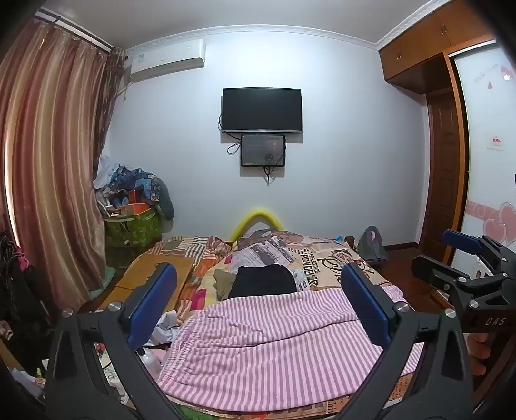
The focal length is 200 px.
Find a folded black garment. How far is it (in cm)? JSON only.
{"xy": [263, 281], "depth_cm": 71.6}
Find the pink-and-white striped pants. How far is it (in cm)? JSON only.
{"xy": [277, 336], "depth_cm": 44.2}
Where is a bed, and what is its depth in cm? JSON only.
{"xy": [326, 258], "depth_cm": 92.2}
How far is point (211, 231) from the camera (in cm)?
192.8
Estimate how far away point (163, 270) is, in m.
0.10
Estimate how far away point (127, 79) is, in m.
1.52
